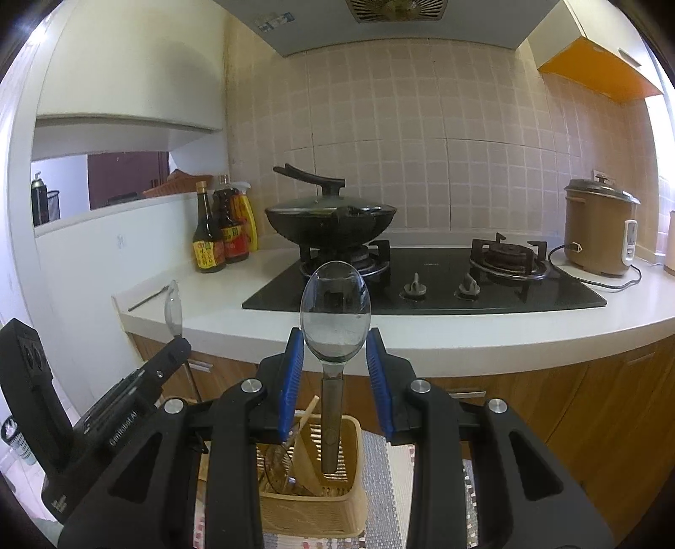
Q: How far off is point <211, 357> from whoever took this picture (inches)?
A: Approximately 16.6 inches
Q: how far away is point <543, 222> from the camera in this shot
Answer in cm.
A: Approximately 70.9 centimetres
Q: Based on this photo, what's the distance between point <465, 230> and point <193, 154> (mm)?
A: Approximately 1110 millimetres
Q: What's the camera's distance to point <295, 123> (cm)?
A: Approximately 81.0 centimetres
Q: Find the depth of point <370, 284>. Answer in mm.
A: Approximately 524 millimetres
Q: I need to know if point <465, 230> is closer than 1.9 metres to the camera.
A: Yes
